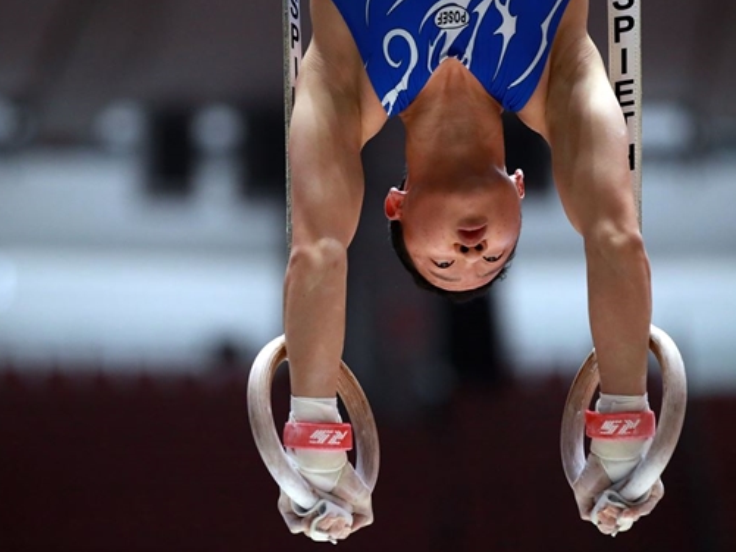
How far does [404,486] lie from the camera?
50.2 ft

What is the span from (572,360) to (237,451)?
8.69 feet

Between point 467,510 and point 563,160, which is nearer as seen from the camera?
point 563,160

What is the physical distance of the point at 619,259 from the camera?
5565mm

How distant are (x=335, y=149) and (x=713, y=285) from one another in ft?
35.7

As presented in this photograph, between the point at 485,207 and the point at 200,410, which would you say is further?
the point at 200,410

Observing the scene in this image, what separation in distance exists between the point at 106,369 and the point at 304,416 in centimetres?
1029

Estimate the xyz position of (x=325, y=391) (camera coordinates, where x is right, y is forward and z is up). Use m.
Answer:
(-0.11, 5.75, -0.28)

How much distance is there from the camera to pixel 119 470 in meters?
15.1

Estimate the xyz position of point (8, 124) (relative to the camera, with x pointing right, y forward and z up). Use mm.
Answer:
(-2565, 16553, 1084)

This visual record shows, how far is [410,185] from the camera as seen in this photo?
641cm

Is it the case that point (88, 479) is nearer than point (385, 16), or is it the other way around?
point (385, 16)

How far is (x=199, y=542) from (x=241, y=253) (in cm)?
260

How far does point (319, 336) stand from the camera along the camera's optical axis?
571 cm

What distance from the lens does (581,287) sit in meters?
16.9

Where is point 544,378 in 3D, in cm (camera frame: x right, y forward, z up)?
(121, 1606, -70)

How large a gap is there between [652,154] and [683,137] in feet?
0.84

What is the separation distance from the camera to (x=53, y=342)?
1597 centimetres

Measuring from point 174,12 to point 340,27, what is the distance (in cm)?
982

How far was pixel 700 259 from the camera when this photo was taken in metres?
16.7

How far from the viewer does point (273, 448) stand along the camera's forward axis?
5.69 metres
